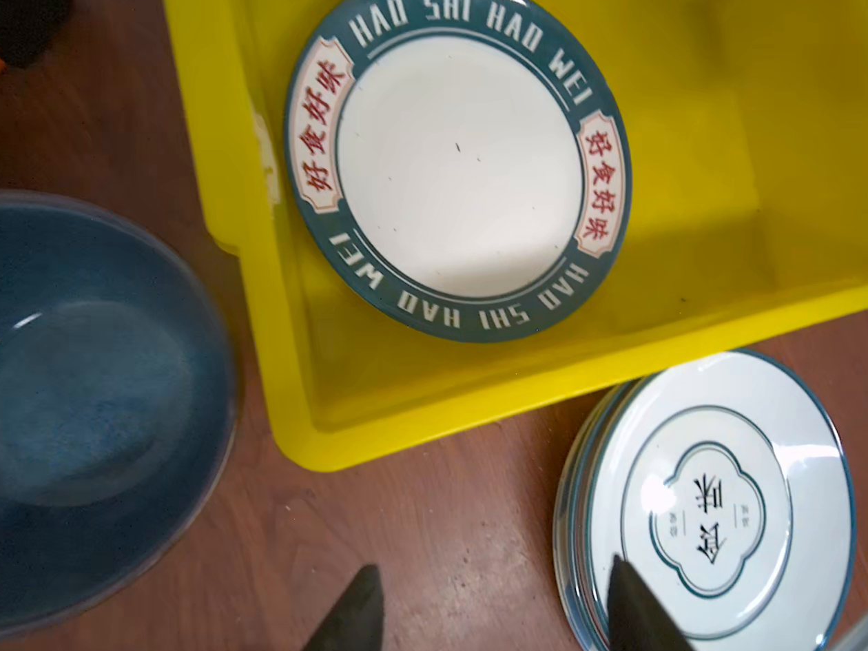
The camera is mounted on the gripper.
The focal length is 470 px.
To centre the blue bowl seen at x=43, y=384, which direction would be productive to pan, right or left?
Answer: Left
If a marble started at the blue bowl seen at x=43, y=384 and rolled straight toward the left edge of the photo, would it cross the photo's centre line?
Answer: No
